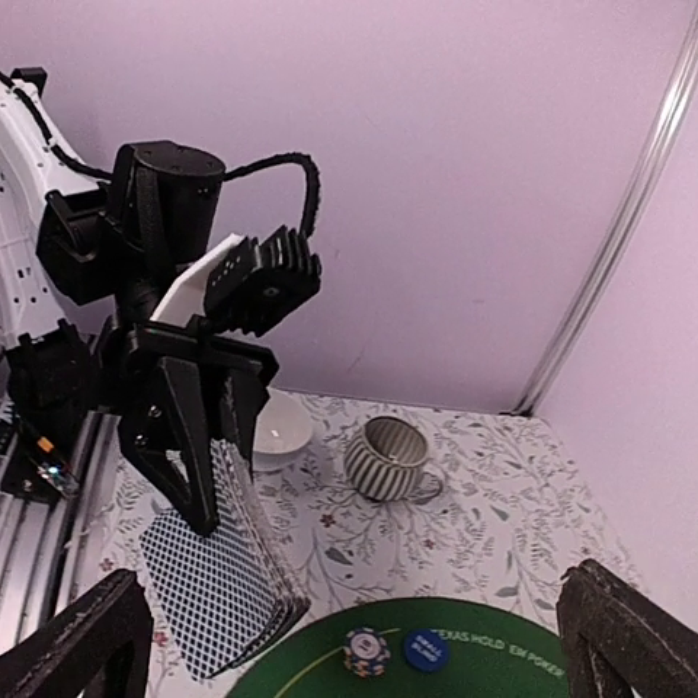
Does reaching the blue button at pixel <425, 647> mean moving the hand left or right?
right
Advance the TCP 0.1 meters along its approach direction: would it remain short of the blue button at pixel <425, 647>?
yes
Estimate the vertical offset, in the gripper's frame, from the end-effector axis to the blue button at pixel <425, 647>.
down by 0.368 meters
